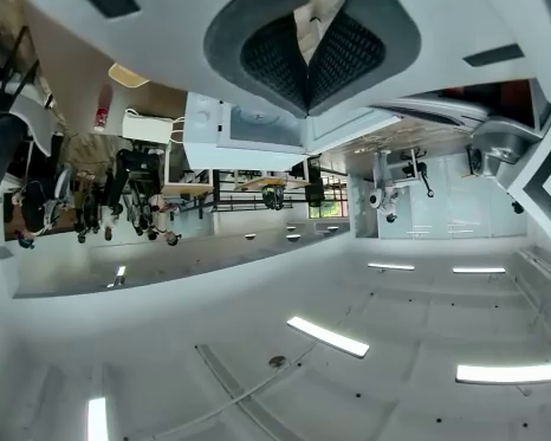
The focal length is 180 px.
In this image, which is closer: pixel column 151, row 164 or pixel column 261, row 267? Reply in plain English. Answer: Pixel column 151, row 164, I think.
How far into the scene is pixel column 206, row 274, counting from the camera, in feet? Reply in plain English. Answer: Pixel column 206, row 274 sits about 9.6 feet away.
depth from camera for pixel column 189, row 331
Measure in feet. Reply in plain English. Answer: Maybe 8.8 feet.
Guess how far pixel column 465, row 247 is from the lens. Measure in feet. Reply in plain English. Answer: 10.1 feet or so.
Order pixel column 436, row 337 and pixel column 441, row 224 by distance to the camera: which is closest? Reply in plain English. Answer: Pixel column 436, row 337 is closer.
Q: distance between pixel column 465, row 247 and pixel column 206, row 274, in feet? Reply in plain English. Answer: I'd say 19.6 feet.
